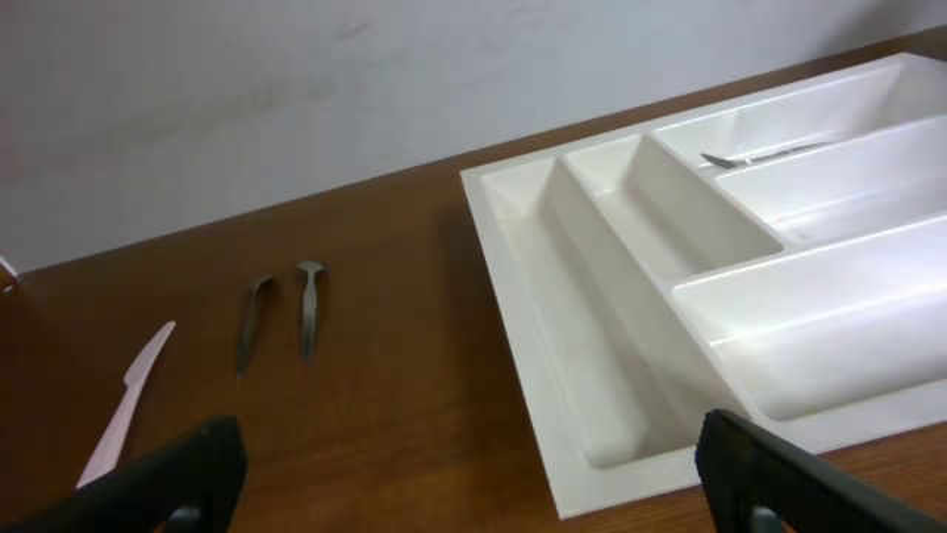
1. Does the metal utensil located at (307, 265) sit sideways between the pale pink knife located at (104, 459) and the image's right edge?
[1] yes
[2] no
[1] yes
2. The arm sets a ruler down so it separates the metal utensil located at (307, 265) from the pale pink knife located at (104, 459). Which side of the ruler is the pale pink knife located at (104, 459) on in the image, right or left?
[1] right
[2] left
[2] left
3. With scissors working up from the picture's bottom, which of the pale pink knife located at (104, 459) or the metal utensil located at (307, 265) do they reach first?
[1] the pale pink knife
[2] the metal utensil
[1] the pale pink knife
